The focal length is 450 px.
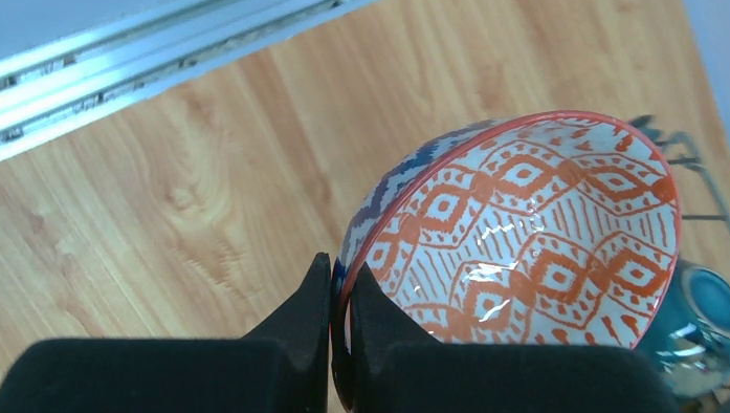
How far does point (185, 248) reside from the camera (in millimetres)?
293

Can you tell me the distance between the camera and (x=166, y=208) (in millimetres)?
289

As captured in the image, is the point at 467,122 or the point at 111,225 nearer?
the point at 111,225

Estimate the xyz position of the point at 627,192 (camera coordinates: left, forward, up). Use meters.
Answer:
(-0.089, 0.156, 0.005)

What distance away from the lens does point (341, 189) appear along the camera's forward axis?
0.338 metres

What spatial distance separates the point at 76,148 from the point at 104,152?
0.050ft

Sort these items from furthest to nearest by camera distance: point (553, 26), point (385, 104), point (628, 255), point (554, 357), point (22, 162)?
point (553, 26), point (385, 104), point (22, 162), point (628, 255), point (554, 357)

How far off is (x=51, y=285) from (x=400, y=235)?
0.753 feet

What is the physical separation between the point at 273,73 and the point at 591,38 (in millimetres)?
312

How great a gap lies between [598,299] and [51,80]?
0.341 m

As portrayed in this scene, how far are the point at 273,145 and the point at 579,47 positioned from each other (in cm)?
30.9

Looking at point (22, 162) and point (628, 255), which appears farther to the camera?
point (22, 162)

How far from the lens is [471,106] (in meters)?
0.384

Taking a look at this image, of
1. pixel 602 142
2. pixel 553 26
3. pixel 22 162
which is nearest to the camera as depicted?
pixel 602 142

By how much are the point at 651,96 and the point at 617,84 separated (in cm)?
5.0

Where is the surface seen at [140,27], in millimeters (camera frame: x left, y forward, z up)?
(159, 312, 127)

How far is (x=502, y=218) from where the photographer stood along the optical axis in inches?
6.80

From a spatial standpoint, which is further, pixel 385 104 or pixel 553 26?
pixel 553 26

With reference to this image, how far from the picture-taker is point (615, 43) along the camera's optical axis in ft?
1.482

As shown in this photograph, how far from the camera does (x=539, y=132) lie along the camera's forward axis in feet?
0.473

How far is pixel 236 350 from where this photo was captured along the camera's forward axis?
1.34 inches

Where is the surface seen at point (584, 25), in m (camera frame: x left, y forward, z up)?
(-0.207, 0.436, 0.171)

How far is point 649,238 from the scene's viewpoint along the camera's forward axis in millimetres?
158
